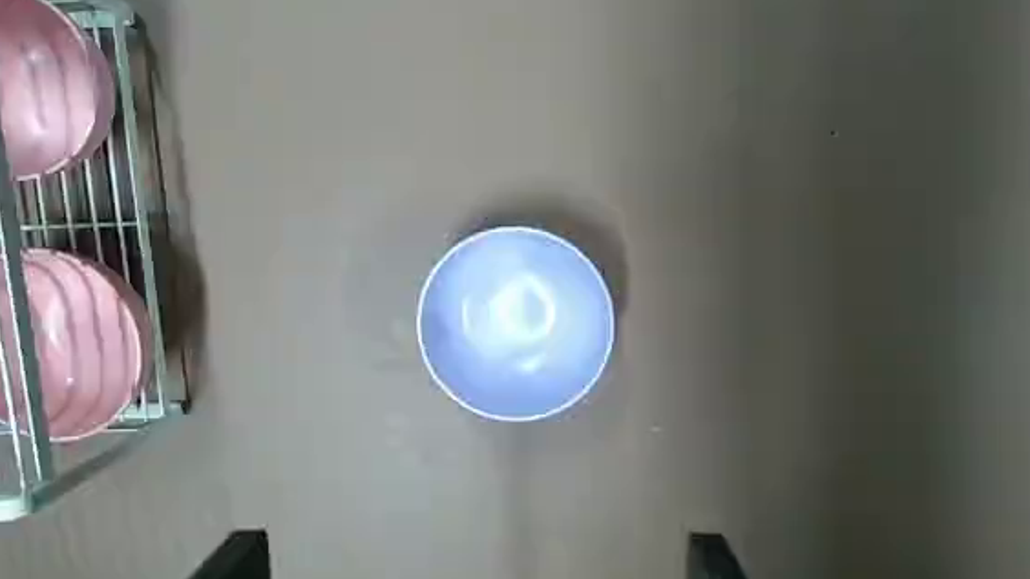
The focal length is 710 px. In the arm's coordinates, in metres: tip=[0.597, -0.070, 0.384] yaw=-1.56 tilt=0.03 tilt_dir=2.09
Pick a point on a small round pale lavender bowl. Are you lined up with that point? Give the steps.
Small round pale lavender bowl: pixel (517, 324)
Where the gripper would land: (528, 315)
Error right in the picture ≈ -0.008 m
Error up in the picture ≈ -0.006 m
Picture right, in the arm's axes = (cos(yaw), sin(yaw)) = (cos(-1.56), sin(-1.56)) = (0.011, -1.000)
Picture up, in the arm's axes = (-sin(yaw), cos(yaw)) = (1.000, 0.011)
Move = error right × picture right + error up × picture up = -0.008 × (0.011, -1.000) + (-0.006) × (1.000, 0.011) = (-0.006, 0.008) m
New position = tip + move = (0.597, -0.070) + (-0.006, 0.008) = (0.591, -0.062) m
Length of the move = √((-0.006)² + 0.008²) = 0.010 m
Lined up (within 0.02 m)? 0.010 < 0.02, so yes
